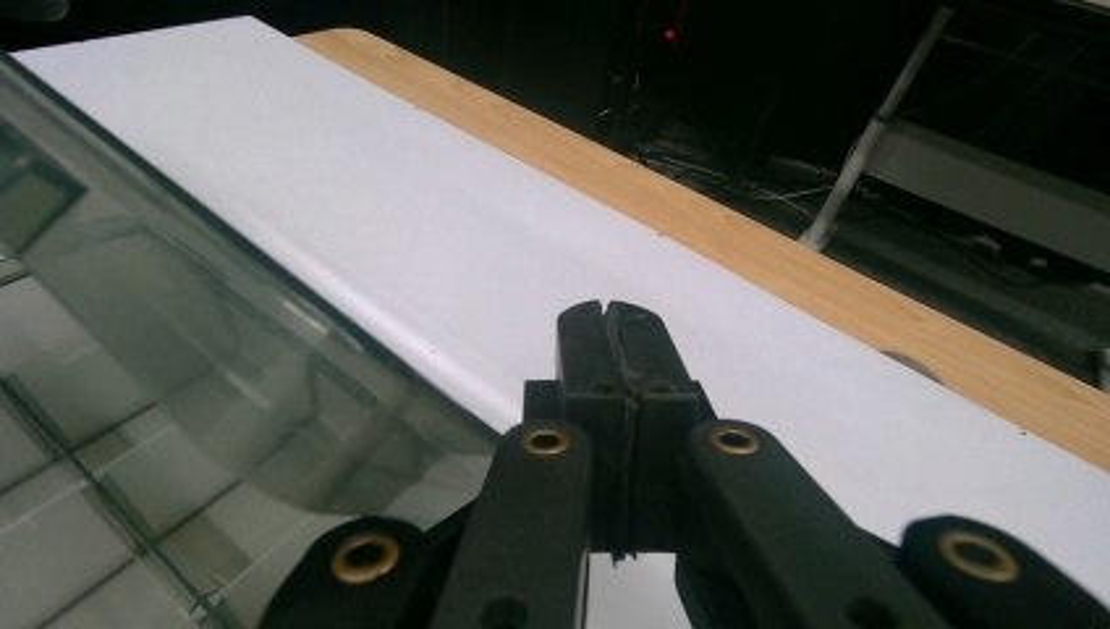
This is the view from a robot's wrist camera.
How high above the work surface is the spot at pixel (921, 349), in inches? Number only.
0.0

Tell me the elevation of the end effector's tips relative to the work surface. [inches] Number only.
3.7

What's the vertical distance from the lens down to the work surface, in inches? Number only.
6.5

